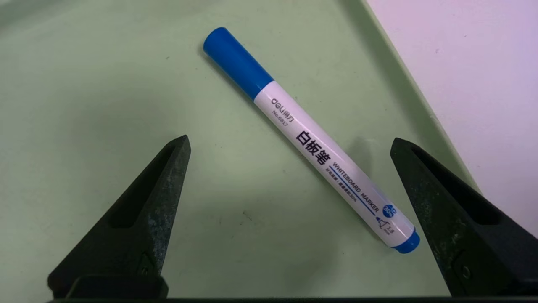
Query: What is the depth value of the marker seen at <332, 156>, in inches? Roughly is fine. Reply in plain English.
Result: Relative to the camera, the marker seen at <332, 156> sits at a depth of 5 in.
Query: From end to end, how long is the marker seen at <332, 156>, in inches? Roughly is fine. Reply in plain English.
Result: The actual length of the marker seen at <332, 156> is close to 6 in.
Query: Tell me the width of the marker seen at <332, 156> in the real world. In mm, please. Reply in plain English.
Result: Edge to edge, the marker seen at <332, 156> spans 16 mm.
